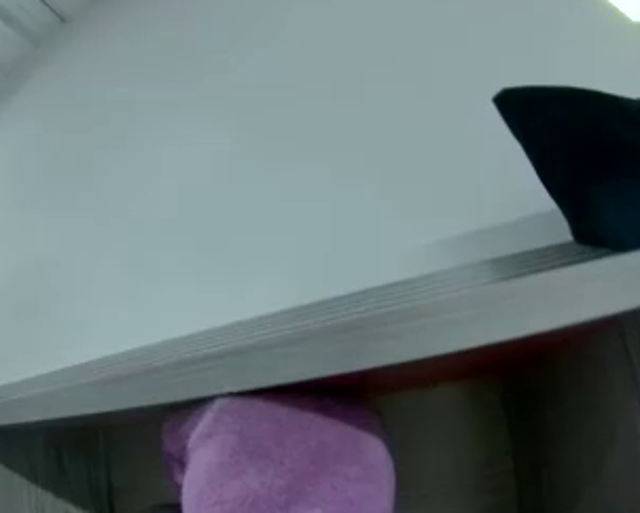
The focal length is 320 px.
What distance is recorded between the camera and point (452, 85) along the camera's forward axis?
0.913 feet

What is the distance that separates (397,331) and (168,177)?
315 millimetres

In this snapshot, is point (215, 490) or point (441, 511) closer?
point (215, 490)

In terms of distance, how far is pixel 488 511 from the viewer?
0.466 ft

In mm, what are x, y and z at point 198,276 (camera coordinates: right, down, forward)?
(-98, 14, 249)

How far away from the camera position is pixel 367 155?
0.26m

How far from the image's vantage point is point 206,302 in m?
0.24

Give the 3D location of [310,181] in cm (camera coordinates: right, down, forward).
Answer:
(-0.7, -6.0, 26.4)

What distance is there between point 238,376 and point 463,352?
0.169 feet

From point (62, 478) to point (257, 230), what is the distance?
9.75 inches

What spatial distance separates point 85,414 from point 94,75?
2.380 ft

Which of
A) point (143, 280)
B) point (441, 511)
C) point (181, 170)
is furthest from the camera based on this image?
point (181, 170)

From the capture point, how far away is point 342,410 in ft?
0.30

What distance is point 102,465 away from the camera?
7.11 inches

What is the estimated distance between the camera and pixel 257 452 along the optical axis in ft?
0.23

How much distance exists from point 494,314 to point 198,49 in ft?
1.68

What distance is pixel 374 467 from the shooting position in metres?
0.08

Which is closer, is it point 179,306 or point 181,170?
point 179,306

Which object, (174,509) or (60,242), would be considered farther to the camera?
(60,242)

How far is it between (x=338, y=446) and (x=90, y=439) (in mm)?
231

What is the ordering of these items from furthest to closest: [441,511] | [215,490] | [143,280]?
1. [143,280]
2. [441,511]
3. [215,490]

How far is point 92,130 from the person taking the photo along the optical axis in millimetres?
422

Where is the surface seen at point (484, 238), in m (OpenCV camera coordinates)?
(0.108, -0.015, 0.215)
